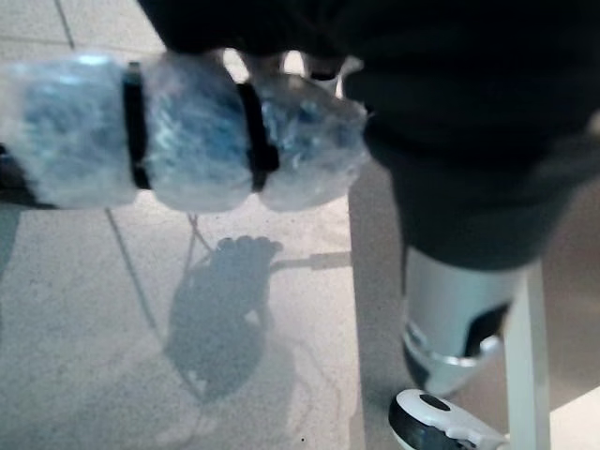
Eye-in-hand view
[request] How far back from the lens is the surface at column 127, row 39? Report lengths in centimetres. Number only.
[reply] 35.4
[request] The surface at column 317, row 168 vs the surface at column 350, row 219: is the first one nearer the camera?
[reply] Yes
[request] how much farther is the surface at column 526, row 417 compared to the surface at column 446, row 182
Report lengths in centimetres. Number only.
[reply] 23.9
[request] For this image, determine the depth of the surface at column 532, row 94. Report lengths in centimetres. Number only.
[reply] 6.2
